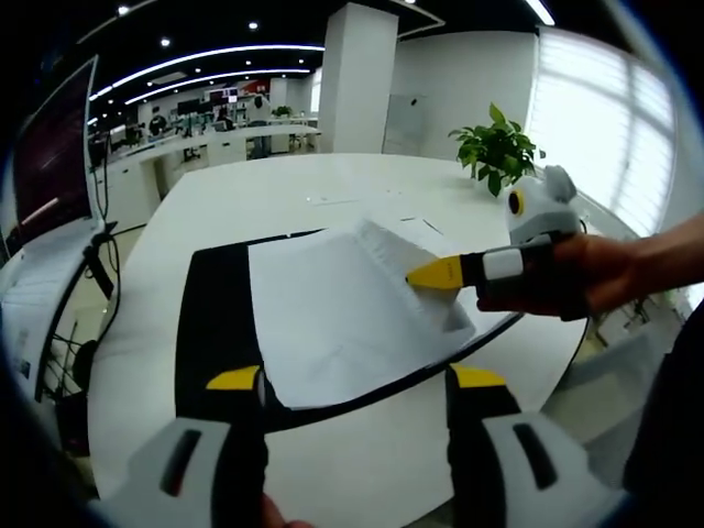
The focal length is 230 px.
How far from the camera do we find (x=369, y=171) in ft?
2.746

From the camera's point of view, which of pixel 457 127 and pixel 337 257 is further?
pixel 457 127

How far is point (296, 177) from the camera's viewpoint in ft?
2.300

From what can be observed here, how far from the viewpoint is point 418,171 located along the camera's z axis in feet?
3.127

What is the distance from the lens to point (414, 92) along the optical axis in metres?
2.626

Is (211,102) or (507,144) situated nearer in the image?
(507,144)

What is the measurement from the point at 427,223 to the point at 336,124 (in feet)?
8.402

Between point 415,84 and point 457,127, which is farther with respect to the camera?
point 415,84

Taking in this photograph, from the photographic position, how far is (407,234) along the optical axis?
0.444 metres

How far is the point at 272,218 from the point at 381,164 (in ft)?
2.217

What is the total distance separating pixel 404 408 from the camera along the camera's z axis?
0.628 feet

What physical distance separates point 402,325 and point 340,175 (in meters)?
0.624

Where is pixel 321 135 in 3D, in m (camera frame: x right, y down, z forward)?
(-0.448, -1.736, 2.784)

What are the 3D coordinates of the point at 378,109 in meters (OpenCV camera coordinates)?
(0.319, -2.039, 2.563)

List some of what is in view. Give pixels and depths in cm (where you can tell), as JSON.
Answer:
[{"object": "potted plant", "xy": [501, 149], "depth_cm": 67.6}, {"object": "raised page", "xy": [385, 248]}]

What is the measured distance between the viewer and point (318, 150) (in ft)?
9.719

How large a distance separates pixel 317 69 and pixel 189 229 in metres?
7.715

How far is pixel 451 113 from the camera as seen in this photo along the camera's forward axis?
2297mm
